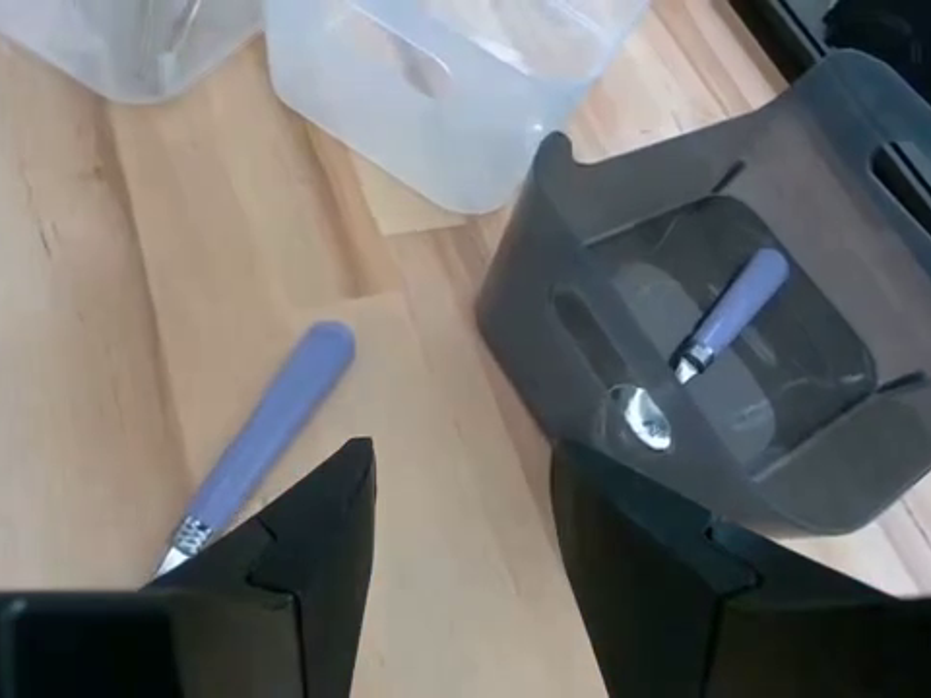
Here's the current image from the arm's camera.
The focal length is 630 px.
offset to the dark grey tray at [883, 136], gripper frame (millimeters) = right 189; up 49; forward 184
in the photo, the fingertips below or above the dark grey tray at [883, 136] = below
